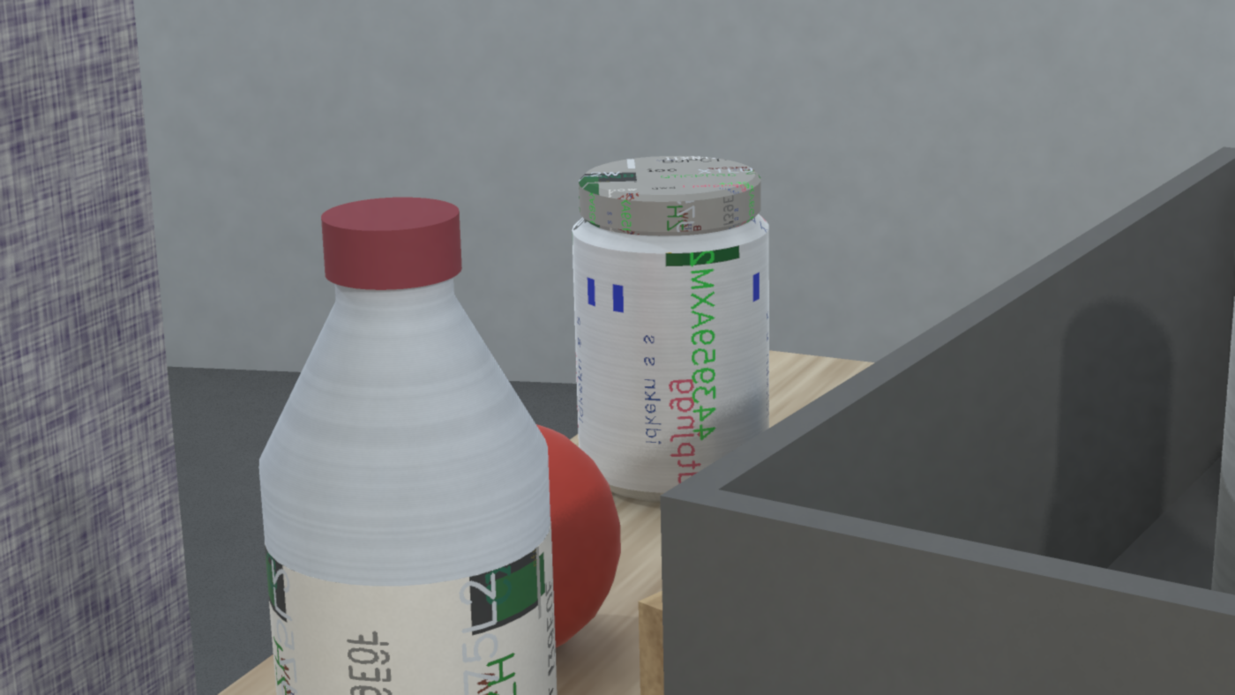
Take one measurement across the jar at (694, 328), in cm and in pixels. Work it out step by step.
Real size ≈ 7.1 cm
Edges: (575, 328), (768, 328)
Apparent size = 768 − 575 = 193 px
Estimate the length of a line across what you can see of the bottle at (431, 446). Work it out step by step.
Real size ≈ 6.2 cm
Edges: (262, 453), (545, 443)
Apparent size = √((545 − 262)² + (453 − 443)²) = 283 px
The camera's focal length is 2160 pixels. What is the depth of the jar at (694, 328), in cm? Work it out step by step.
Distance = focal length × real size ÷ apparent size = 2160 × 7.1 ÷ 193 = 79.5 cm
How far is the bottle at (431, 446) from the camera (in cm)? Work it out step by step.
Distance = focal length × real size ÷ apparent size = 2160 × 6.2 ÷ 283 = 47.3 cm
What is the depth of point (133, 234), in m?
1.100
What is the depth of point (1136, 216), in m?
0.705
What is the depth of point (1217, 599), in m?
0.421
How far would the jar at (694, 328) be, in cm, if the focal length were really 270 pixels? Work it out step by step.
Distance = focal length × real size ÷ apparent size = 270 × 7.1 ÷ 193 = 9.9 cm
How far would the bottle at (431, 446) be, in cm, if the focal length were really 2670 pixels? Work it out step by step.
Distance = focal length × real size ÷ apparent size = 2670 × 6.2 ÷ 283 = 58.5 cm
